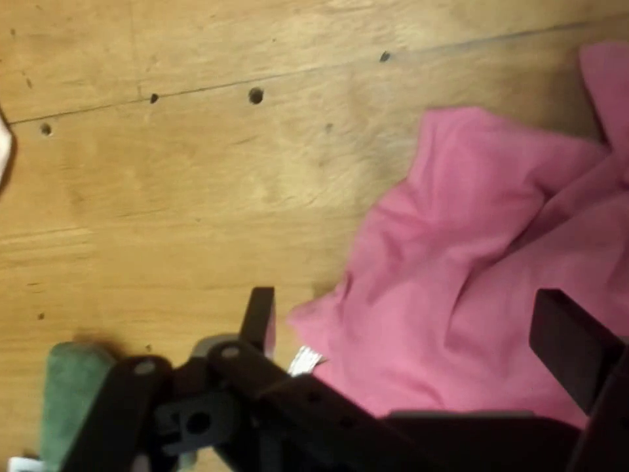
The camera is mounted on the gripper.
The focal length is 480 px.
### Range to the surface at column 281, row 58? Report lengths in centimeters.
28 centimeters

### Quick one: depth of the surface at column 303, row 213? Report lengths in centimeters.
28 centimeters

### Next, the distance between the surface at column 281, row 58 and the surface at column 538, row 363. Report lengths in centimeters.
21 centimeters

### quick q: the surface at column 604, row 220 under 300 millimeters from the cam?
Yes

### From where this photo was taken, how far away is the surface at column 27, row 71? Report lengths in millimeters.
335 millimeters

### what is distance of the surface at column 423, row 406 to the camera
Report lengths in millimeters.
255 millimeters

